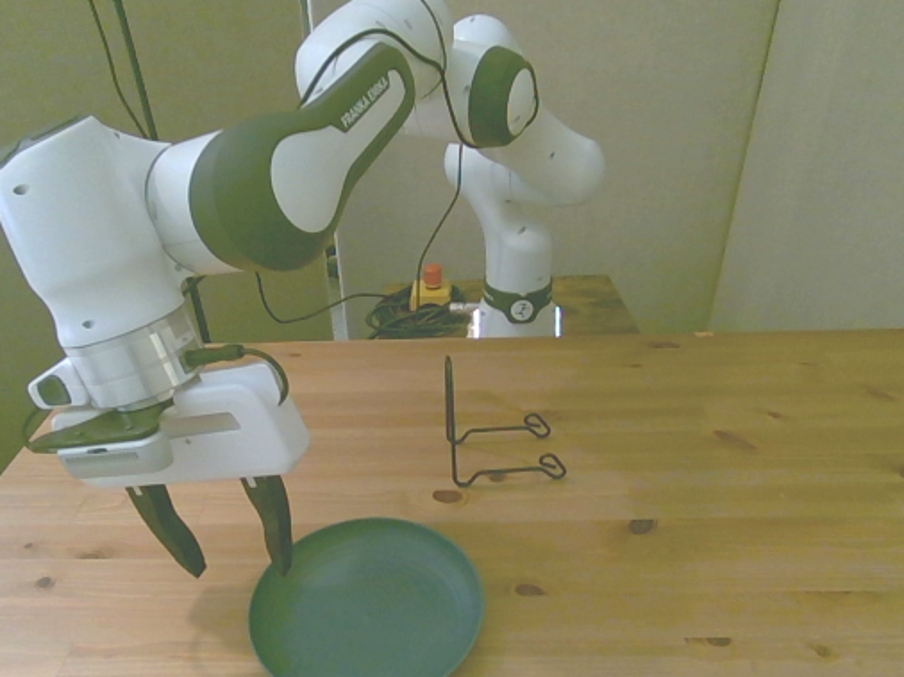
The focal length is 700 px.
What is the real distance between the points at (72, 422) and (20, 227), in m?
0.160
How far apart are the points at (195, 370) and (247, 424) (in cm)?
5.5
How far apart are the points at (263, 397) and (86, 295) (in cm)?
12.6
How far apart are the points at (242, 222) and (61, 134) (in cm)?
11.5
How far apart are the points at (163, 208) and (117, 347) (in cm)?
9.9
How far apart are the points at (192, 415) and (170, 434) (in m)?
0.027
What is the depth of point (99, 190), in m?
0.426
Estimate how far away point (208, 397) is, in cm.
47.2
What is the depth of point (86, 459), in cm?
53.9
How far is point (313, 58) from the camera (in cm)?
58.9
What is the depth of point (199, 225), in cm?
45.1
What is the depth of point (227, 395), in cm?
46.6
